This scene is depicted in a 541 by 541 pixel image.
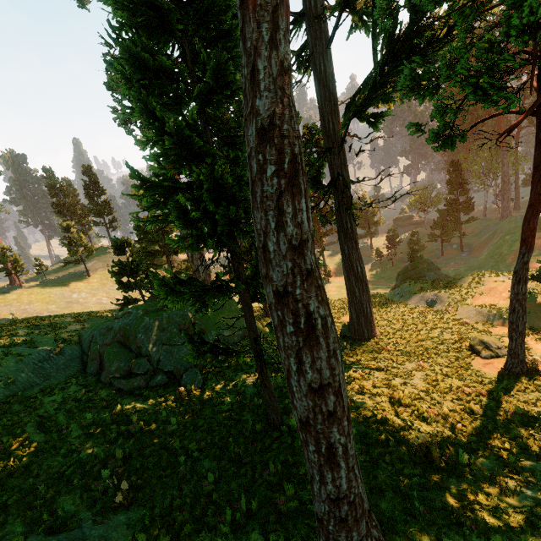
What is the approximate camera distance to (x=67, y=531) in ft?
20.1

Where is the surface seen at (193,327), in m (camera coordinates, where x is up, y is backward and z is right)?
(-3.51, -16.64, -4.71)

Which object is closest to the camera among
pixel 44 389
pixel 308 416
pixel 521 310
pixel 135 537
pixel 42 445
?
pixel 308 416

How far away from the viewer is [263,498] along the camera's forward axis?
677cm

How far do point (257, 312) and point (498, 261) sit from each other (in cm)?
3328

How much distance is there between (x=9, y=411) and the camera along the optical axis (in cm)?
1132

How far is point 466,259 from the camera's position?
152ft

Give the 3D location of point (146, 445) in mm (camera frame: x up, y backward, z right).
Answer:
(-5924, -9180, -4203)

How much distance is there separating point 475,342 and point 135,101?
744 inches

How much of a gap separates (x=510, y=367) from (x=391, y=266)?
40.8 m

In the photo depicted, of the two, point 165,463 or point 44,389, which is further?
point 44,389

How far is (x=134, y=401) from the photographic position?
12.1 meters

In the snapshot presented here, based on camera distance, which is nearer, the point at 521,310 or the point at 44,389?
the point at 521,310

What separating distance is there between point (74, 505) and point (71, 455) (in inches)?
83.3

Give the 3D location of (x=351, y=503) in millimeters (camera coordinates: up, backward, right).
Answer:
(-3867, -4492, 1341)

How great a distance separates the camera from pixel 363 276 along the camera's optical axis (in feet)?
66.8

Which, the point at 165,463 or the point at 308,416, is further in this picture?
the point at 165,463

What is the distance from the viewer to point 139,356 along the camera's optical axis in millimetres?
14008

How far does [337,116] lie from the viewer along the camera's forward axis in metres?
17.9

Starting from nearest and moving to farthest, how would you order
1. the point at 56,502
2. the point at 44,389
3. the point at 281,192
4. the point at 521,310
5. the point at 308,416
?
the point at 281,192 < the point at 308,416 < the point at 56,502 < the point at 521,310 < the point at 44,389

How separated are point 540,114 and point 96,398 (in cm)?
2094

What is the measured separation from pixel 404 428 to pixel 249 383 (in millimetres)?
7407

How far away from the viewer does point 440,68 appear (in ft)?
29.8
